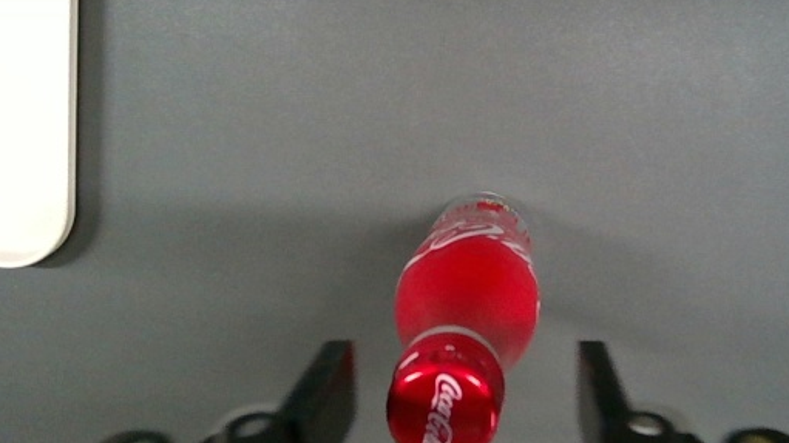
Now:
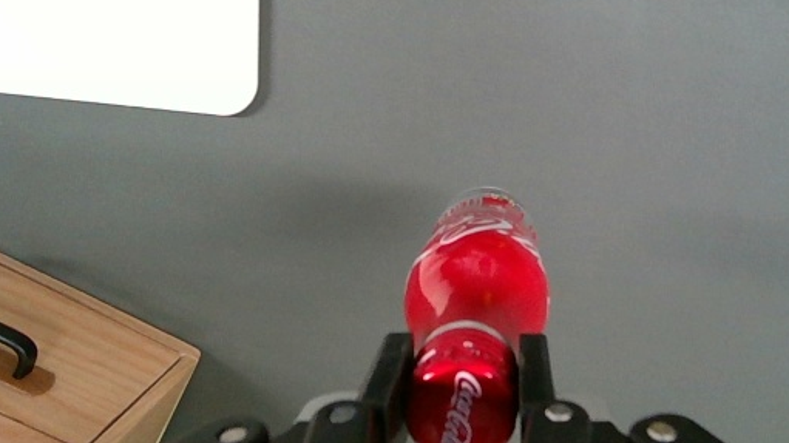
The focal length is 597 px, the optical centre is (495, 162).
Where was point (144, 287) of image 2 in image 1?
out of view
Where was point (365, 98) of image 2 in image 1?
[262, 231]
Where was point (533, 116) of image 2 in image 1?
[564, 260]
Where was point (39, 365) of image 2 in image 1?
out of view
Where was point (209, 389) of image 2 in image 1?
out of view
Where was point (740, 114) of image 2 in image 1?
out of view
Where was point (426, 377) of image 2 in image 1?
moved
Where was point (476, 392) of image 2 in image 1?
moved
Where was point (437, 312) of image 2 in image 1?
moved
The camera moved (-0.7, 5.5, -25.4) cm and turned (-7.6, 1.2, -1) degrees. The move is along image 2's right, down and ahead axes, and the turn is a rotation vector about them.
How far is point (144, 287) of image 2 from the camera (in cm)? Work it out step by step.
Match in image 1: out of view, so can't triangulate
Depth by eye ≈ 61.5 cm
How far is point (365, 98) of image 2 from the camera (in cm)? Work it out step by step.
Match in image 1: (262, 231)
Lens distortion: small
With the camera's turn undone = (262, 231) rotated by (7.6, -1.2, 1) degrees = (248, 148)
Disparity in x = 248 - 365 = -117 px
Pixels from centre = 248 - 495 = -247 px
Depth = (focal length · move right - pixels from centre · move ahead) / disparity = (597 · (-0.7) - (-247) · (-25.4)) / (-117) = (-417.9 - 6273.8) / (-117) = -6691.7 / (-117) = 57.2 cm
